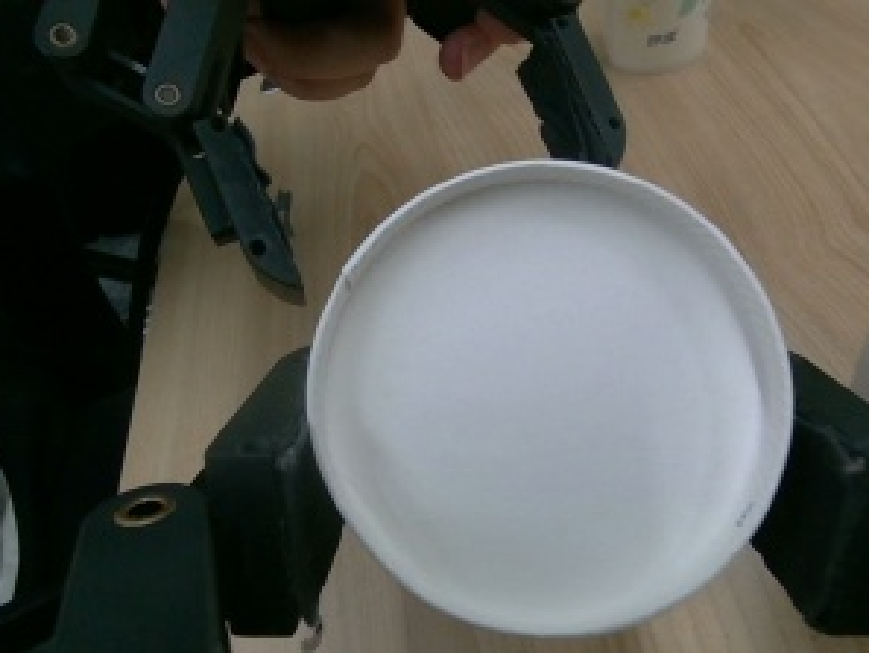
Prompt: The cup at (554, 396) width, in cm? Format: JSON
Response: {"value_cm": 5.7}

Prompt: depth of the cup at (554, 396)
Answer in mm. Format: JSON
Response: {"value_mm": 78}

